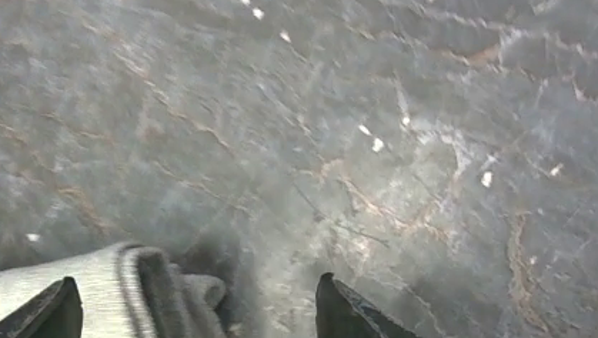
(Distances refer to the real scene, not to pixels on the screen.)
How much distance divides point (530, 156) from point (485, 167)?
1.1cm

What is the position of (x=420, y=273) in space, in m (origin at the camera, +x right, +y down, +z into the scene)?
(0.033, 0.029, 0.176)

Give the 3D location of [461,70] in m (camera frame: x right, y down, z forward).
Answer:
(0.042, -0.026, 0.177)

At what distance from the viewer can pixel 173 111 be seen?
8.60 inches

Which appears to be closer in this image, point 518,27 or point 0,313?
point 518,27

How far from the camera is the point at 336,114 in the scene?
0.19m

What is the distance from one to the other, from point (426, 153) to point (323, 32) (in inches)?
1.96

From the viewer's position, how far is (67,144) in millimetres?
242

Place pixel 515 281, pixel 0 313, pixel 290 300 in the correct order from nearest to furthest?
pixel 515 281 → pixel 290 300 → pixel 0 313

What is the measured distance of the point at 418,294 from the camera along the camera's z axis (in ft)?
0.57

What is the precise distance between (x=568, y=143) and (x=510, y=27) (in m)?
0.03

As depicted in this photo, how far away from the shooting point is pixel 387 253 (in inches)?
7.09

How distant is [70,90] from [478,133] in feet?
0.52

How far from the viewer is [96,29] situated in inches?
9.43

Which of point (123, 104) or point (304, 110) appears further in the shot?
point (123, 104)

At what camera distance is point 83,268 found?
0.18 meters

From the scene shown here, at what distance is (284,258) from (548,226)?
7.4cm

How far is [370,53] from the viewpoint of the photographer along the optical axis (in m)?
0.19

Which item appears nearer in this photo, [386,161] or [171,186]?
[386,161]

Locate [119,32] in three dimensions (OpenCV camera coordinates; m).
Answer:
(-0.069, -0.052, 0.234)

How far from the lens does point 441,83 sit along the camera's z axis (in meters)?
0.18

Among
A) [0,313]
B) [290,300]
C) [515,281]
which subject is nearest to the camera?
[515,281]
